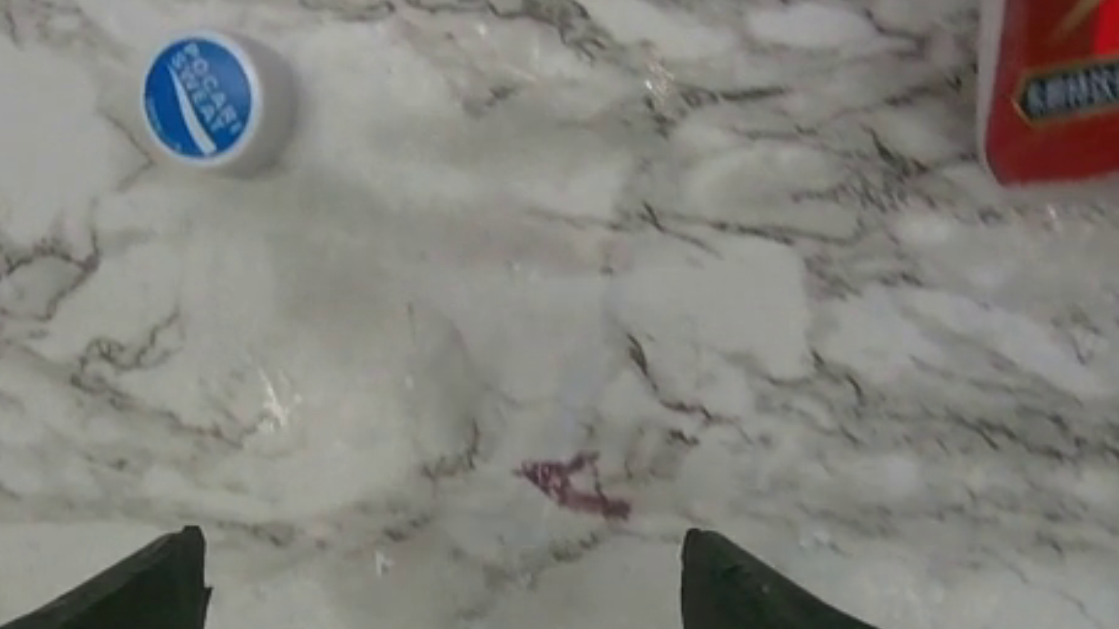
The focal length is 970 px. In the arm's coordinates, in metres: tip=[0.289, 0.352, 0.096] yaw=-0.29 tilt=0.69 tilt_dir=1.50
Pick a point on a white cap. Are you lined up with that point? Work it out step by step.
White cap: at (215, 89)
Going straight down, the gripper lands at: (516, 450)
Error right in the picture: about -0.061 m
Error up in the picture: about 0.081 m
Picture right, in the arm's axes = (cos(yaw), sin(yaw)) = (cos(-0.29), sin(-0.29)) = (0.958, -0.286)
Picture up, in the arm's axes = (-sin(yaw), cos(yaw)) = (0.286, 0.958)
Move = error right * picture right + error up * picture up = -0.061 * (0.958, -0.286) + 0.081 * (0.286, 0.958) = (-0.035, 0.095) m
Target = tip + move = (0.289, 0.352) + (-0.035, 0.095) = (0.254, 0.447) m
Distance to move = sqrt((-0.035)^2 + 0.095^2) = 0.101 m
Lined up (within 0.02 m)? 0.101 >= 0.02, so no
